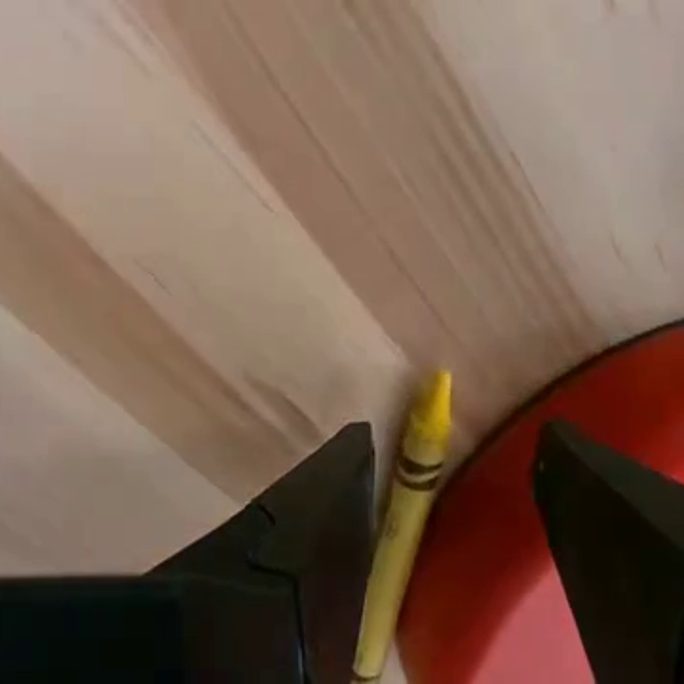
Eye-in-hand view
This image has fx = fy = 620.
Measured from the fingertips, the yellow crayon at (424,445) is 0.017m away.
